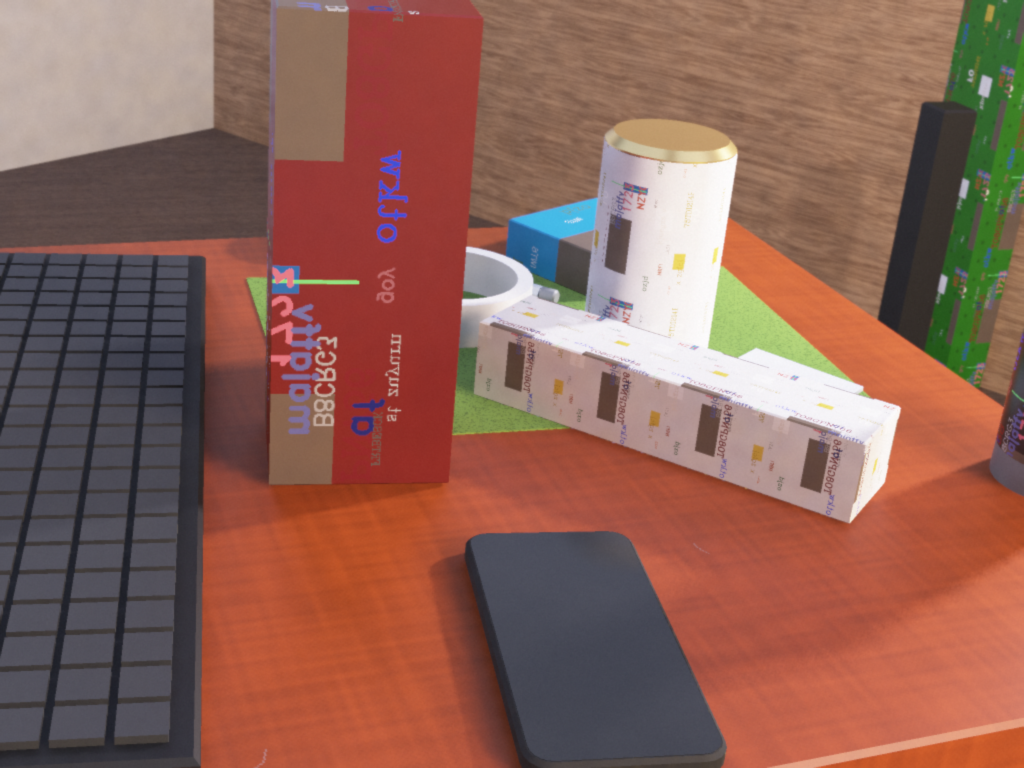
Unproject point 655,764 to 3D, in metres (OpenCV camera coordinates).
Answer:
(0.046, 0.122, 0.466)

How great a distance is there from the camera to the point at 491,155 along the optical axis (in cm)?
371.4

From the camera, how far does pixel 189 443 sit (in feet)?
2.031

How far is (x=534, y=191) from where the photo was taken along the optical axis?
366.1 centimetres

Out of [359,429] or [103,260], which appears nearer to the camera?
[359,429]

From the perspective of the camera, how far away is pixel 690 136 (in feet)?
2.373

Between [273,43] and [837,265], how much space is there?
2753 millimetres

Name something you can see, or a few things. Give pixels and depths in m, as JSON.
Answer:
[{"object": "phone", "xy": [587, 654], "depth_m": 0.515}, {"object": "can", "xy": [661, 226], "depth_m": 0.709}]

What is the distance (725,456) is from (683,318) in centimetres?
10.4

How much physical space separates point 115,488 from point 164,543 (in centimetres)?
4.7

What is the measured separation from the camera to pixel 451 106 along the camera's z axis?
561 millimetres

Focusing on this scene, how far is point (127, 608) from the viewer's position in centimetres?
50.1

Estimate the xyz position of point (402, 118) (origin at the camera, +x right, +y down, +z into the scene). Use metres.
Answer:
(-0.042, -0.102, 0.560)

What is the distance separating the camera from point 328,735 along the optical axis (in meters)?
0.476

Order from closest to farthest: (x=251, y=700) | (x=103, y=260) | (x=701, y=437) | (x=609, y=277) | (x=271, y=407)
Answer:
(x=251, y=700), (x=271, y=407), (x=701, y=437), (x=609, y=277), (x=103, y=260)

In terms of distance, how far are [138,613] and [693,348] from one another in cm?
30.3

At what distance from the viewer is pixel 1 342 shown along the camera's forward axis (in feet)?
2.255

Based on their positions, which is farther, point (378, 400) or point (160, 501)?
point (378, 400)
